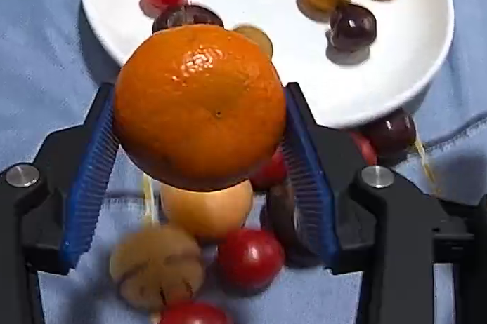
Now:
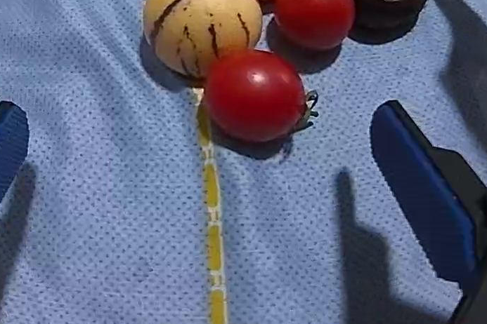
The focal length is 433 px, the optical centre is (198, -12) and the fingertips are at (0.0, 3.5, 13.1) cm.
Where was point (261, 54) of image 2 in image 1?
[201, 306]
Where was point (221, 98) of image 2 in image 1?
out of view
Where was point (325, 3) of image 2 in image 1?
[256, 261]
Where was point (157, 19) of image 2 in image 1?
[121, 275]
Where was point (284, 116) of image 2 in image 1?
out of view
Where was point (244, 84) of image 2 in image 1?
out of view
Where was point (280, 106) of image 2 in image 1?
out of view
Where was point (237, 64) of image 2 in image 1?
[181, 313]
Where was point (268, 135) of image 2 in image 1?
out of view
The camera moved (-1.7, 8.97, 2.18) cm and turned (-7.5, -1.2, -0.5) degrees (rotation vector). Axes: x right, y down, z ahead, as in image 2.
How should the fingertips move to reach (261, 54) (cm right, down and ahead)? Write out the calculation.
In image 1: (201, 306)
Lens distortion: too large to triangulate
Estimated depth ≈ 13.2 cm
Right of the camera = (x - centre x) · depth / focal length = (261 - 198) · 13.2 / 433 = 1.9 cm
Down from the camera = (y - centre y) · depth / focal length = (54 - (-12)) · 13.2 / 433 = 2.0 cm
Offset = (right, down, depth) - fingertips = (1.9, 2.0, 13.2) - (0.0, 3.5, 13.1) = (1.9, -1.5, 0.1) cm
Between the fingers? maybe
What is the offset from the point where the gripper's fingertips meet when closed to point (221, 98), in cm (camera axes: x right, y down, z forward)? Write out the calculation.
In image 1: out of view, so can't triangulate
Estimated depth ≈ 12.6 cm
Right of the camera = (x - centre x) · depth / focal length = (221 - 198) · 12.6 / 433 = 0.7 cm
Down from the camera = (y - centre y) · depth / focal length = (98 - (-12)) · 12.6 / 433 = 3.2 cm
Offset = (right, down, depth) - fingertips = (0.7, 3.2, 12.6) - (0.0, 3.5, 13.1) = (0.7, -0.3, -0.5) cm
Between the fingers? yes
